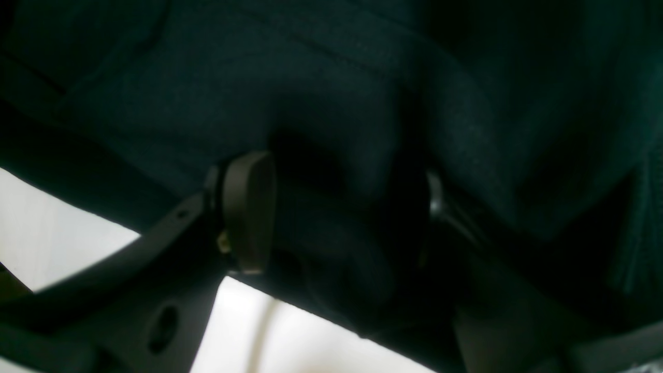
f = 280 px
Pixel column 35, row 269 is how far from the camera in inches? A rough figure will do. Somewhere near 10 inches.
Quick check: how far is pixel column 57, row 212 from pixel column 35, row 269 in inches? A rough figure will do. About 3 inches, straight-line.
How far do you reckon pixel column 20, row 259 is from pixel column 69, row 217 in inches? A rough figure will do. I get 3 inches.
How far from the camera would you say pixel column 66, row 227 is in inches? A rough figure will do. Its depth is about 9 inches.
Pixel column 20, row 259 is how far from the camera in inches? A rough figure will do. About 10 inches from the camera.
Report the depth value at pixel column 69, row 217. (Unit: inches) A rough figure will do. Approximately 9 inches.
